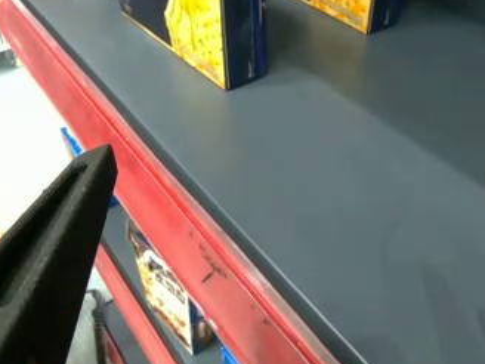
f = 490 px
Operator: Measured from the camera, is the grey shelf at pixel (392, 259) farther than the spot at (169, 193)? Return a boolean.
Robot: false
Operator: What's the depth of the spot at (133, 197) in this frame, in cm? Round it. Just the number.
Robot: 29
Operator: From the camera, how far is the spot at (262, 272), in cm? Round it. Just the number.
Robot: 22
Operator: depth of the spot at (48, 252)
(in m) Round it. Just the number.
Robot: 0.09
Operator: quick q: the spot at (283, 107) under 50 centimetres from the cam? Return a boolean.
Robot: true
